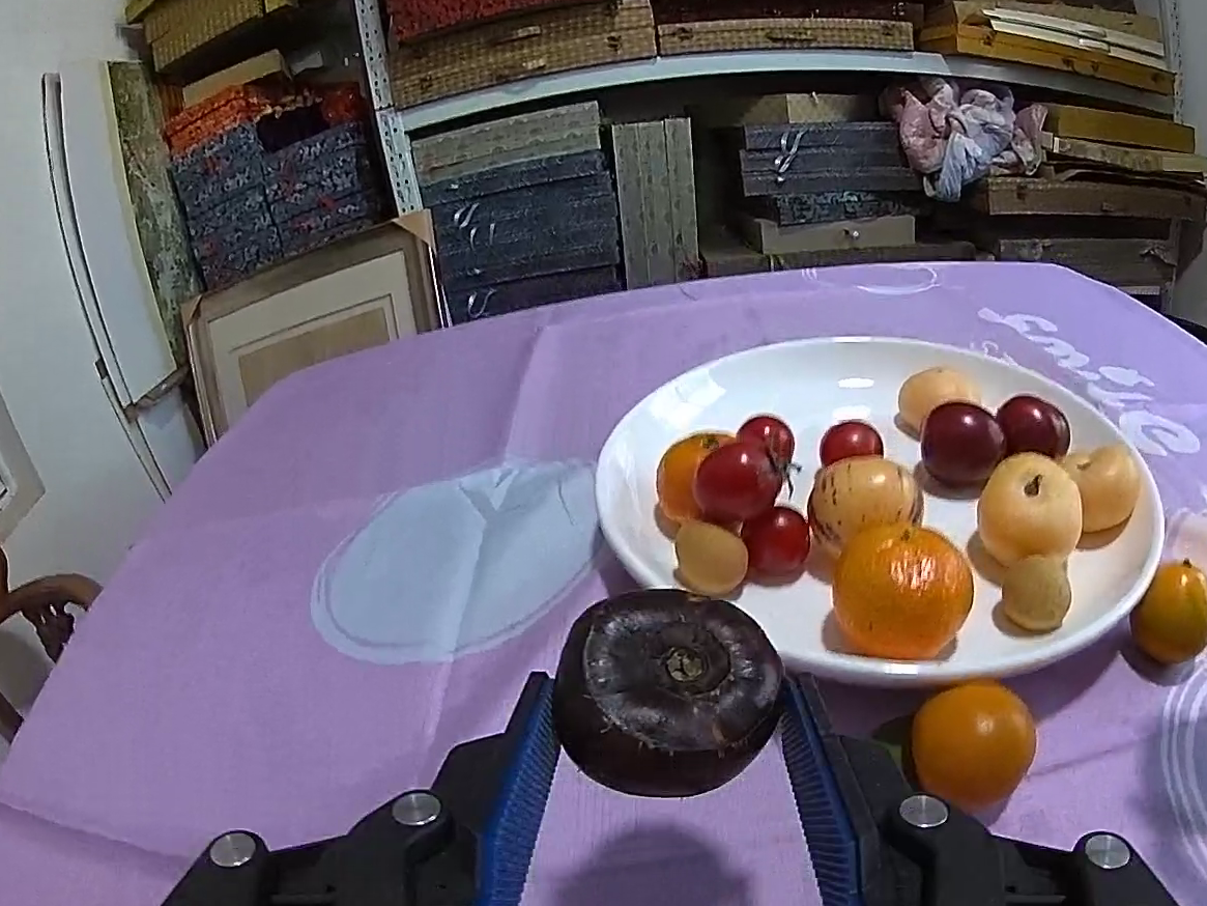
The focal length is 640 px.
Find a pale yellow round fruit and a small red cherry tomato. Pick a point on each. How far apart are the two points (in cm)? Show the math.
Pale yellow round fruit: pixel (1029, 510), depth ≈ 21.6 cm
Small red cherry tomato: pixel (775, 538), depth ≈ 24.1 cm
Gap across the image ≈ 9.8 cm
Depth gap = 24.1 - 21.6 = 2.5 cm
Distance = sqrt(gap across the image^2 + depth gap^2) = sqrt(9.8^2 + 2.5^2) = 10.1 cm
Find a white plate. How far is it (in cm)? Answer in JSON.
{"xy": [815, 384], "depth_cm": 36.3}
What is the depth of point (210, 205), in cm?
107.3
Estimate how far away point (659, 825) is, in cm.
18.3
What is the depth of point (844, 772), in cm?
8.8
